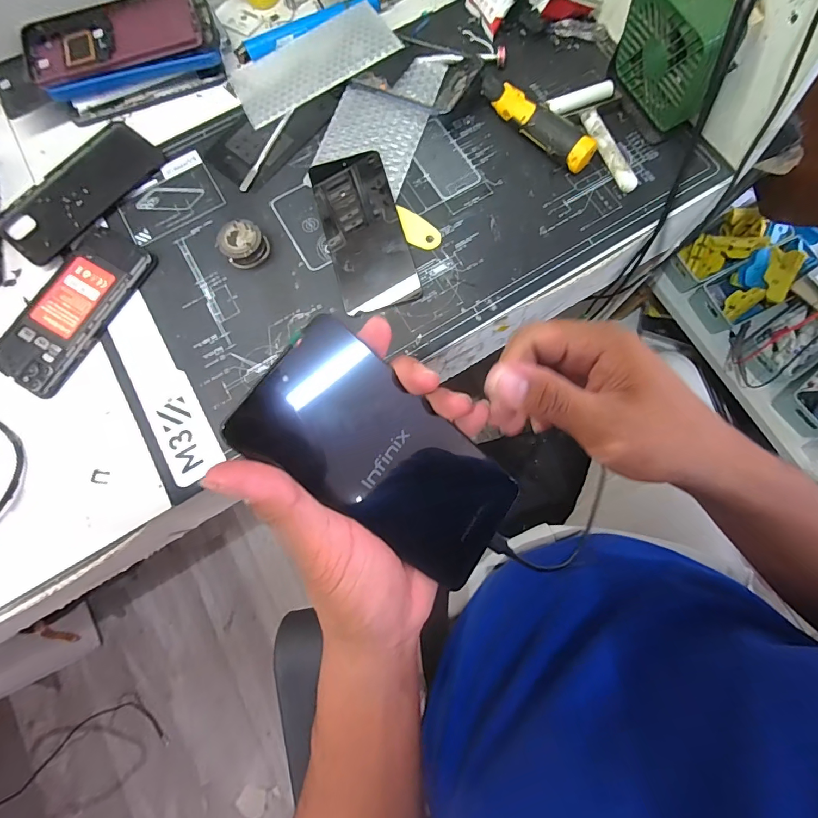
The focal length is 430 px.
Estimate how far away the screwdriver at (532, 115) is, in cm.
42.1
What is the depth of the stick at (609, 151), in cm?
41.8
